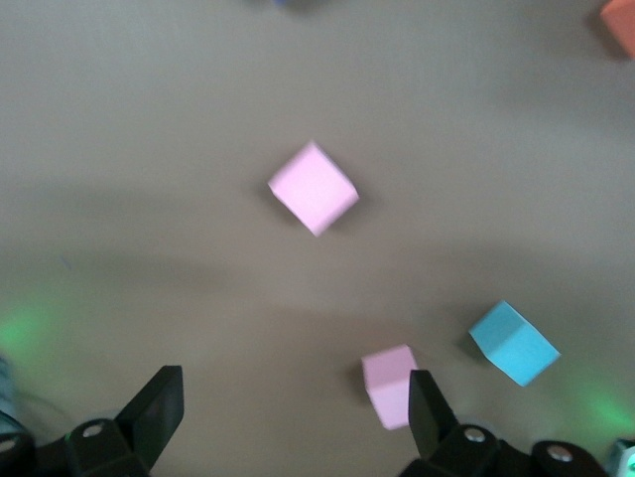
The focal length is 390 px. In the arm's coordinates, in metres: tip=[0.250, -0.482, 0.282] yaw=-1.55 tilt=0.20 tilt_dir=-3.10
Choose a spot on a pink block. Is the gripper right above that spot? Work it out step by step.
Pink block: pixel (312, 186)
Going straight down, the gripper lands at: (309, 225)
Offset right in the picture ≈ 0.004 m
Offset up in the picture ≈ 0.053 m
Picture right, in the arm's axes = (cos(yaw), sin(yaw)) = (cos(-1.55), sin(-1.55)) = (0.021, -1.000)
Picture up, in the arm's axes = (-sin(yaw), cos(yaw)) = (1.000, 0.021)
Move = offset right * picture right + offset up * picture up = 0.004 * (0.021, -1.000) + 0.053 * (1.000, 0.021) = (0.053, -0.003) m
Goal = tip + move = (0.250, -0.482) + (0.053, -0.003) = (0.303, -0.485) m
Distance to move = sqrt(0.053^2 + (-0.003)^2) = 0.053 m
Lined up (within 0.02 m)? 0.053 >= 0.02, so no
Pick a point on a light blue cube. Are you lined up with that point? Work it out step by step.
Light blue cube: pixel (508, 340)
Going straight down, the gripper lands at: (309, 225)
Offset right in the picture ≈ 0.220 m
Offset up in the picture ≈ -0.127 m
Picture right, in the arm's axes = (cos(yaw), sin(yaw)) = (cos(-1.55), sin(-1.55)) = (0.021, -1.000)
Picture up, in the arm's axes = (-sin(yaw), cos(yaw)) = (1.000, 0.021)
Move = offset right * picture right + offset up * picture up = 0.220 * (0.021, -1.000) + (-0.127) * (1.000, 0.021) = (-0.122, -0.223) m
Goal = tip + move = (0.250, -0.482) + (-0.122, -0.223) = (0.128, -0.705) m
Distance to move = sqrt((-0.122)^2 + (-0.223)^2) = 0.254 m
Lined up (within 0.02 m)? 0.254 >= 0.02, so no
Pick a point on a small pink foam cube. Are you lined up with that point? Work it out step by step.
Small pink foam cube: pixel (387, 368)
Going straight down, the gripper lands at: (309, 225)
Offset right in the picture ≈ 0.087 m
Offset up in the picture ≈ -0.170 m
Picture right, in the arm's axes = (cos(yaw), sin(yaw)) = (cos(-1.55), sin(-1.55)) = (0.021, -1.000)
Picture up, in the arm's axes = (-sin(yaw), cos(yaw)) = (1.000, 0.021)
Move = offset right * picture right + offset up * picture up = 0.087 * (0.021, -1.000) + (-0.170) * (1.000, 0.021) = (-0.168, -0.091) m
Goal = tip + move = (0.250, -0.482) + (-0.168, -0.091) = (0.082, -0.573) m
Distance to move = sqrt((-0.168)^2 + (-0.091)^2) = 0.191 m
Lined up (within 0.02 m)? 0.191 >= 0.02, so no
